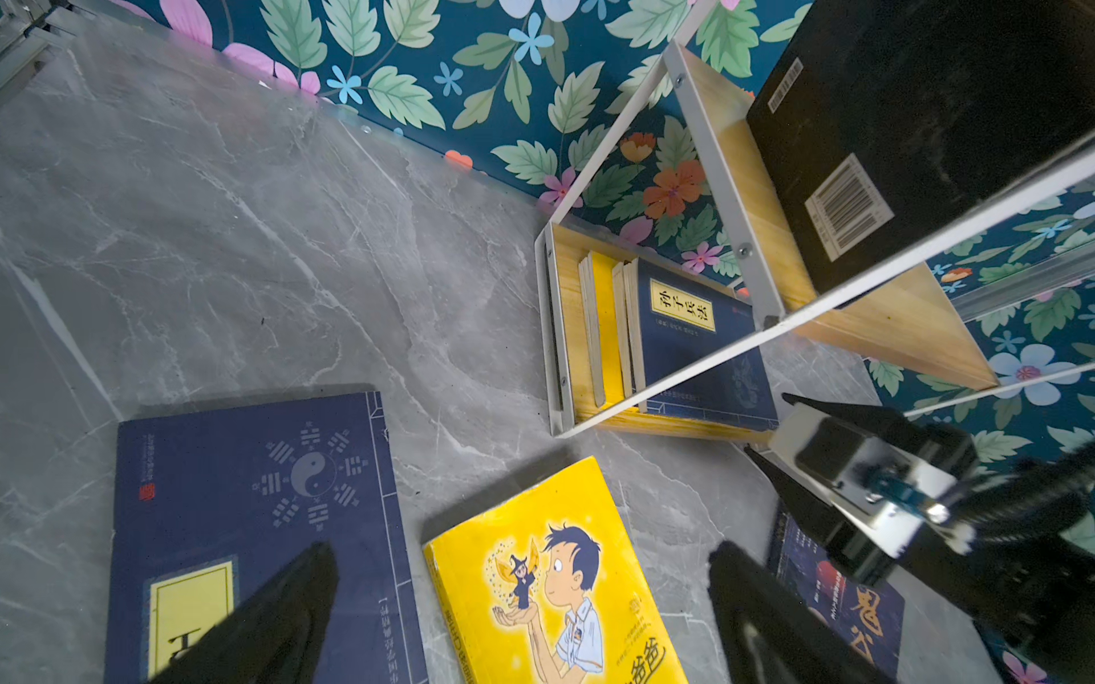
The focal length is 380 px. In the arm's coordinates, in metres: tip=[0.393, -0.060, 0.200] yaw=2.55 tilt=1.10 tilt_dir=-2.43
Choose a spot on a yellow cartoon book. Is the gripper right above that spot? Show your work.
Yellow cartoon book: at (551, 585)
Spot straight below the gripper: (383, 591)
Gap right in the picture ≈ 0.113 m
Gap up in the picture ≈ 0.004 m
Picture right, in the arm's axes = (cos(yaw), sin(yaw)) = (cos(2.55), sin(2.55)) = (-0.830, 0.558)
Picture up, in the arm's axes = (-sin(yaw), cos(yaw)) = (-0.558, -0.830)
Move = gap right × picture right + gap up × picture up = 0.113 × (-0.830, 0.558) + 0.004 × (-0.558, -0.830) = (-0.096, 0.060) m
New position = tip + move = (0.393, -0.060) + (-0.096, 0.060) = (0.297, 0.000) m
Distance to move = √((-0.096)² + 0.060²) = 0.113 m
Lined up (within 0.02 m)? 0.113 ≥ 0.02, so no
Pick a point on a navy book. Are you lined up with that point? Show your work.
Navy book: at (249, 520)
Spot straight below the gripper: (383, 591)
Gap right in the picture ≈ -0.077 m
Gap up in the picture ≈ 0.030 m
Picture right, in the arm's axes = (cos(yaw), sin(yaw)) = (cos(2.55), sin(2.55)) = (-0.830, 0.558)
Picture up, in the arm's axes = (-sin(yaw), cos(yaw)) = (-0.558, -0.830)
Move = gap right × picture right + gap up × picture up = -0.077 × (-0.830, 0.558) + 0.030 × (-0.558, -0.830) = (0.047, -0.068) m
New position = tip + move = (0.393, -0.060) + (0.047, -0.068) = (0.440, -0.128) m
Distance to move = √(0.047² + (-0.068)²) = 0.083 m
Lined up (within 0.02 m)? 0.083 ≥ 0.02, so no
